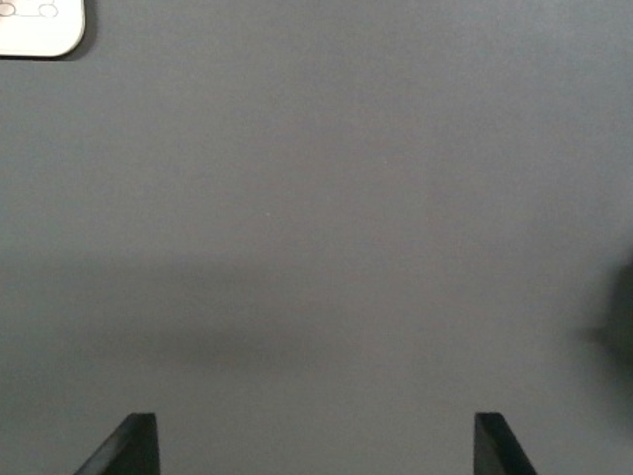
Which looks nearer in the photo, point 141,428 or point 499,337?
point 141,428

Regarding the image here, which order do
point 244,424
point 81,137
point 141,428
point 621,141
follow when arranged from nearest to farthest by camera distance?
point 141,428 < point 621,141 < point 81,137 < point 244,424

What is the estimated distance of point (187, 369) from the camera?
585mm

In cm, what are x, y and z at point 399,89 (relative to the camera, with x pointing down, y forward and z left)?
(-13.7, 49.7, -7.7)

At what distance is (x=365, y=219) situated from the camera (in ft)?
1.733

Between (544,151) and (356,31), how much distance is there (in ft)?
0.679

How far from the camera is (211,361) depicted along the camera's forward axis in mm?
581

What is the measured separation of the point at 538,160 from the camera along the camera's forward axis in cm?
49.8

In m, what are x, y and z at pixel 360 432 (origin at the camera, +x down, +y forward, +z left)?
(0.213, 0.583, -0.048)

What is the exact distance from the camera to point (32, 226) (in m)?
0.564

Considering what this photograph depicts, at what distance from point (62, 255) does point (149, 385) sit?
0.166 metres

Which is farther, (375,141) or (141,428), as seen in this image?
(375,141)

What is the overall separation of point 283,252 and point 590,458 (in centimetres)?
39.8

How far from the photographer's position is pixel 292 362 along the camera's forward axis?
0.571 meters

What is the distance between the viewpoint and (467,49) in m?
0.483

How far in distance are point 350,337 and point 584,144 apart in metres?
0.295

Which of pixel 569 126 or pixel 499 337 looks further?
pixel 499 337

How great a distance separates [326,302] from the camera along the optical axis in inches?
21.73

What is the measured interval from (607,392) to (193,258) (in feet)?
1.478

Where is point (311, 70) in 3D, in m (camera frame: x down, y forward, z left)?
(-0.155, 0.501, 0.004)

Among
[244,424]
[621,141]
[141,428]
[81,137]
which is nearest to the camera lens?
[141,428]

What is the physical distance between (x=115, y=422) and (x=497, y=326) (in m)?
0.430

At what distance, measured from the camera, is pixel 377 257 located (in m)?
0.536
